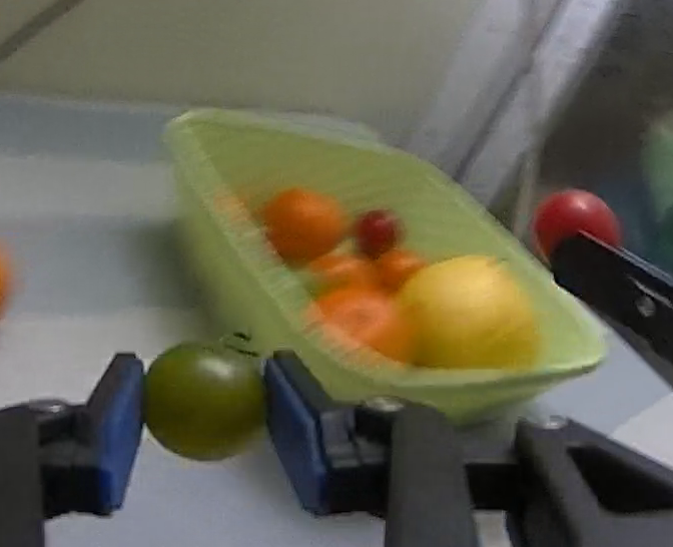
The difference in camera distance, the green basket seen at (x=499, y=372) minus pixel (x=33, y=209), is -4.2 centimetres.
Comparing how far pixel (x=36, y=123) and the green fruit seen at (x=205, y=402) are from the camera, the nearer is the green fruit seen at (x=205, y=402).
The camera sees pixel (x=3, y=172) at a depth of 32.6 centimetres.
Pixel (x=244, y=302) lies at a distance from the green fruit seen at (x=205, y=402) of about 13.7 centimetres.
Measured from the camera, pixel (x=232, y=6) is 48.0 centimetres away.
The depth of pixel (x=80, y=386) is 24.5 centimetres.
